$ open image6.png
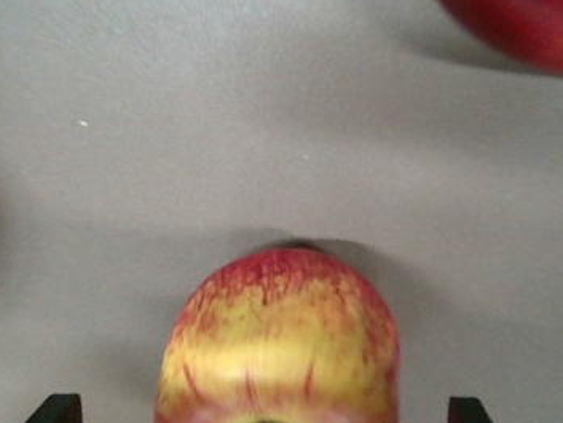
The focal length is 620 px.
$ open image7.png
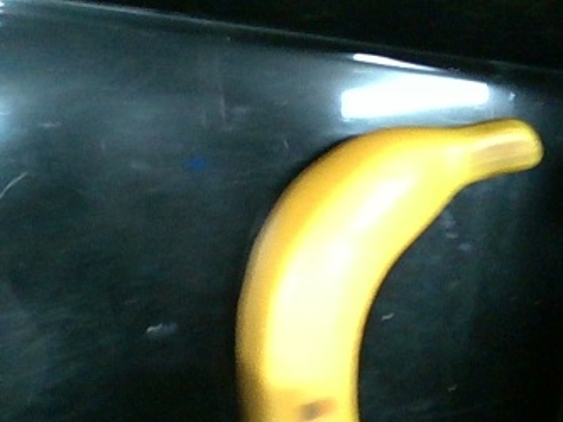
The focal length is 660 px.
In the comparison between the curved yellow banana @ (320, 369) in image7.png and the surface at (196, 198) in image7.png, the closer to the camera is the curved yellow banana @ (320, 369) in image7.png.
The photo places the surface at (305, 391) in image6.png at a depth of 14.3 cm.
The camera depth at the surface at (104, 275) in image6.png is 21.3 cm.
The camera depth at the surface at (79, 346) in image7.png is 22.5 cm.
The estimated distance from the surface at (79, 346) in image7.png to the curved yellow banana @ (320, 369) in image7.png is 8.8 cm.
